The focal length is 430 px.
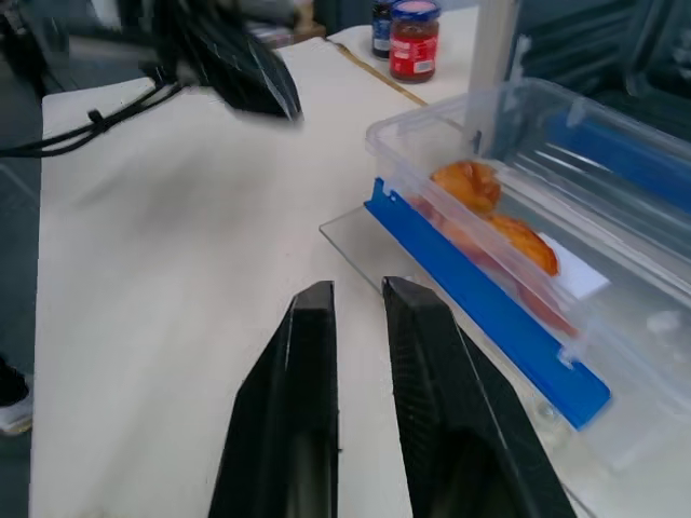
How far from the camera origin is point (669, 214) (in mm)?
260

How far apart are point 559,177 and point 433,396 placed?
29.5 centimetres

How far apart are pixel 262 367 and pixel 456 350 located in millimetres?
31

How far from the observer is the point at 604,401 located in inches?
6.72

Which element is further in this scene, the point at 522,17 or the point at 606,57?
the point at 606,57

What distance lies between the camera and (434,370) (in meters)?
0.064

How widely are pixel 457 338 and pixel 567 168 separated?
0.291 m

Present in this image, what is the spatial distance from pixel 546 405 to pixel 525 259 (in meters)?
0.077

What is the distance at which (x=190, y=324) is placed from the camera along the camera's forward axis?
0.265m

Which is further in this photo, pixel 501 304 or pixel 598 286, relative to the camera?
pixel 598 286

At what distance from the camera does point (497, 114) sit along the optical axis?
0.310 metres

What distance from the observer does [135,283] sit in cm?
29.5

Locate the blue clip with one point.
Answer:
(475, 307)

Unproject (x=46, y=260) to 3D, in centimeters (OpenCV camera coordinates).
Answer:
(-21.7, 0.3, 31.5)

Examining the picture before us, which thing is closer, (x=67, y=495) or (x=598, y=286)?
(x=67, y=495)

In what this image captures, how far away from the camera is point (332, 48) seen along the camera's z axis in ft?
2.008

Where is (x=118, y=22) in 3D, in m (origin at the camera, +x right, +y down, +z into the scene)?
(-0.098, -0.104, 0.188)

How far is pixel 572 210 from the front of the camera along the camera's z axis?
282 mm
